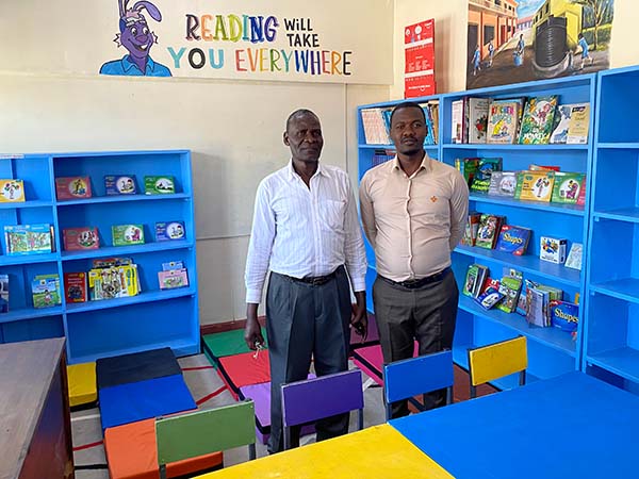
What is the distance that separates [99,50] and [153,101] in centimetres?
49

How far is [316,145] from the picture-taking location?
239 cm

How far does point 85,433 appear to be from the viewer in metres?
3.08

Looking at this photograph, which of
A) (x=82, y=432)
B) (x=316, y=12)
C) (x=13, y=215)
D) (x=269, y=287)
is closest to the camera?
(x=269, y=287)

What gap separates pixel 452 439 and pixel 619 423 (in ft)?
1.78

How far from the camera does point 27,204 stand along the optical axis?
353cm

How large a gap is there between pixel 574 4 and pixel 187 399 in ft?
10.2

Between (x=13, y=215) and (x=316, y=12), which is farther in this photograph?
(x=316, y=12)

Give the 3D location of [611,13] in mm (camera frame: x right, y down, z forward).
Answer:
(1519, -1176, 2861)

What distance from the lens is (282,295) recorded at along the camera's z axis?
2424 mm

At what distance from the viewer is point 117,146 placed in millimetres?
4008

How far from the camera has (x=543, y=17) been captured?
3244 millimetres

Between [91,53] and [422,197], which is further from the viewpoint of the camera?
[91,53]

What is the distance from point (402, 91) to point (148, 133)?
2.14 meters

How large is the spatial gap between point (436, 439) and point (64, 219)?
3.20 meters

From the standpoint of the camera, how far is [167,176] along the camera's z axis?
4.11m

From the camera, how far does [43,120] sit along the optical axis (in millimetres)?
3762

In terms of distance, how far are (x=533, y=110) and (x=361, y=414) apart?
84.5 inches

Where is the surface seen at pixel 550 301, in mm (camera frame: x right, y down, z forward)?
(1369, 370, 3270)

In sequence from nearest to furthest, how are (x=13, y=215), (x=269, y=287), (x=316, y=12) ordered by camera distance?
(x=269, y=287) → (x=13, y=215) → (x=316, y=12)

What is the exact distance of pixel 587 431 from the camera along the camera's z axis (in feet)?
5.44

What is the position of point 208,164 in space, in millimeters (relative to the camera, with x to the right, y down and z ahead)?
(-871, -588, 4312)

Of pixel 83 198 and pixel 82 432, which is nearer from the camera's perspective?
pixel 82 432
